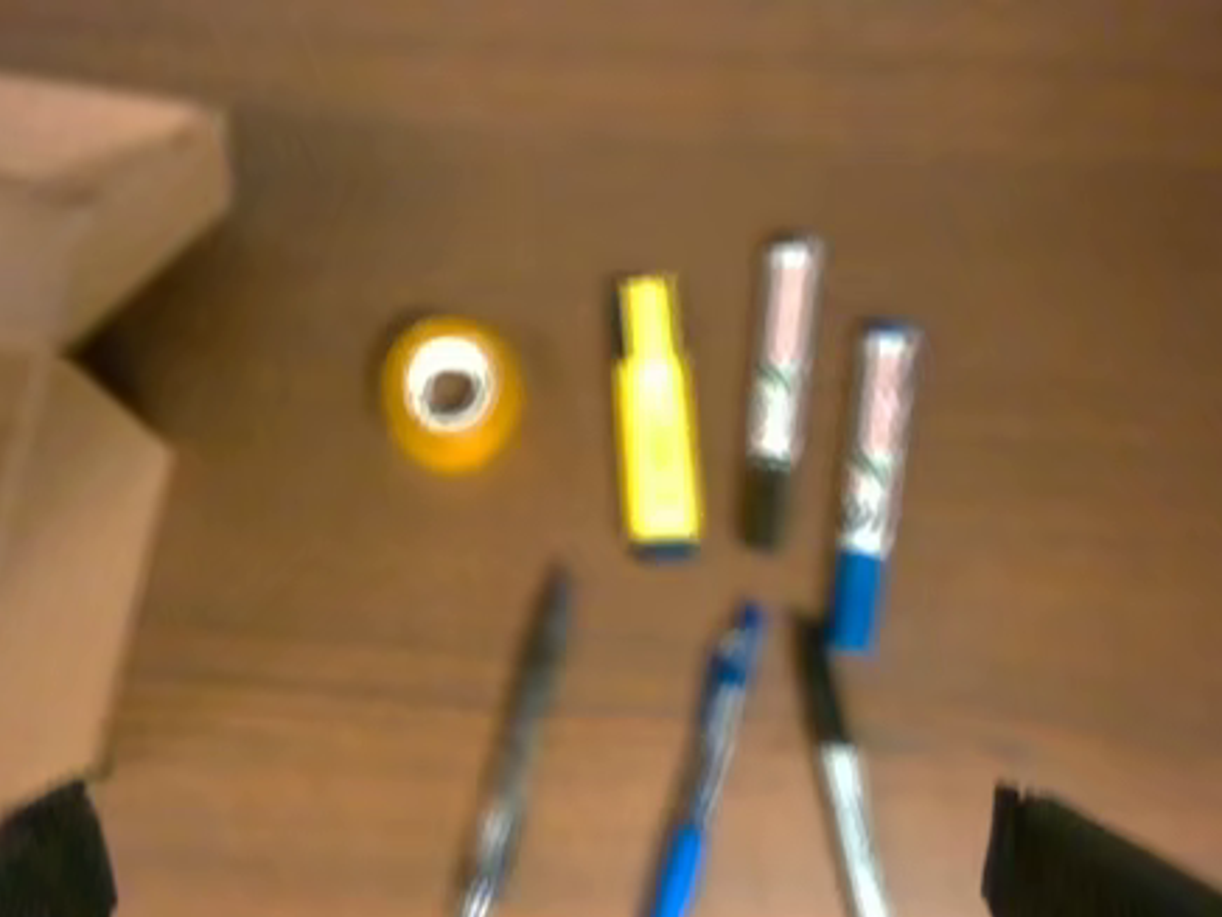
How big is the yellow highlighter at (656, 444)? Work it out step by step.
Real span ~ 11.6 cm
Opposite edges: (644, 275), (665, 555)
Span in pixels = sqrt((665 - 644)**2 + (555 - 275)**2) = 281 px
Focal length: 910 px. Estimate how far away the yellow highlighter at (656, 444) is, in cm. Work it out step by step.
Distance = focal length * real span / span in pixels = 910 * 11.6 / 281 = 37.6 cm
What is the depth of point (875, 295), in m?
0.40
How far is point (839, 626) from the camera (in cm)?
35.3
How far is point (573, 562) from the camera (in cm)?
36.5
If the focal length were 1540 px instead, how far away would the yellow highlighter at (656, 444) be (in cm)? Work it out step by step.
Distance = focal length * real span / span in pixels = 1540 * 11.6 / 281 = 63.6 cm
